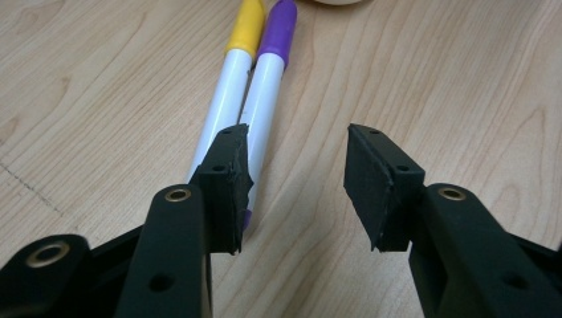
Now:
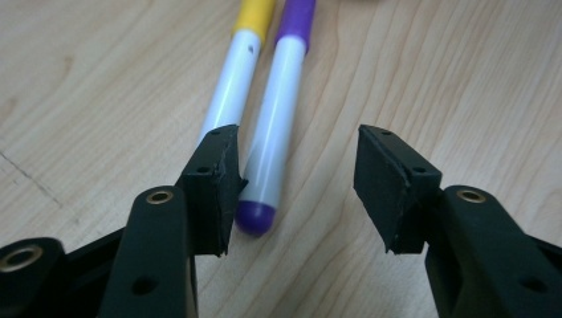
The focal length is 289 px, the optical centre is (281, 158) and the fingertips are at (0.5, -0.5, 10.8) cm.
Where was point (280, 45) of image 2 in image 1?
[260, 61]
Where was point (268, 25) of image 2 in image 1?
[258, 44]
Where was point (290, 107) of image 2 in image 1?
[268, 118]
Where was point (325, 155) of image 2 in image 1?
[301, 160]
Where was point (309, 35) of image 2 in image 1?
[288, 51]
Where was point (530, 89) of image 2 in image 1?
[489, 93]
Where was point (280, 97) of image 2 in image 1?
[258, 109]
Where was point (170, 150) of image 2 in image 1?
[160, 160]
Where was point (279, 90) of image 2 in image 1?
[257, 103]
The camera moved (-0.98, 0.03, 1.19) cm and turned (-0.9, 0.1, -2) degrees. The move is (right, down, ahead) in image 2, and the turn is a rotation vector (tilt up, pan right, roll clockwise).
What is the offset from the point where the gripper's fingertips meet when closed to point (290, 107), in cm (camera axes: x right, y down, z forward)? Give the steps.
In image 1: (268, 118)
Lens distortion: small
Without the rotation = (268, 118) rotated by (0.9, -0.1, 2) degrees = (269, 113)
Shift in x = 269 − 290 = -21 px
Pixels from centre = 269 − 281 = -12 px
Depth = (focal length × move right − pixels from centre × move ahead) / shift = (289 × (-0.98) − (-12) × 1.19) / (-21) = (-283.22 − (-14.28)) / (-21) = -268.94 / (-21) = 12.8 cm
Right of the camera = (x − centre x) × depth / focal length = (290 − 281) × 12.8 / 289 = 0.4 cm
Down from the camera = (y − centre y) × depth / focal length = (107 − 158) × 12.8 / 289 = -2.3 cm
Offset = (right, down, depth) − fingertips = (0.4, -2.3, 12.8) − (0.5, -0.5, 10.8) = (-0.1, -1.8, 2.0) cm
Between the fingers? no
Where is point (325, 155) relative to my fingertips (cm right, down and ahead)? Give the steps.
In image 1: (301, 160)
Lens distortion: small
Without the rotation = (301, 160) rotated by (0.9, -0.1, 2) degrees = (300, 156)
Shift in x = 300 − 325 = -25 px
Pixels from centre = 300 − 281 = 19 px
Depth = (focal length × move right − pixels from centre × move ahead) / shift = (289 × (-0.98) − 19 × 1.19) / (-25) = (-283.22 − 22.61) / (-25) = -305.83 / (-25) = 12.2 cm
Right of the camera = (x − centre x) × depth / focal length = (325 − 281) × 12.2 / 289 = 1.9 cm
Down from the camera = (y − centre y) × depth / focal length = (155 − 158) × 12.2 / 289 = -0.1 cm
Offset = (right, down, depth) − fingertips = (1.9, -0.1, 12.2) − (0.5, -0.5, 10.8) = (1.4, 0.4, 1.4) cm
Between the fingers? maybe
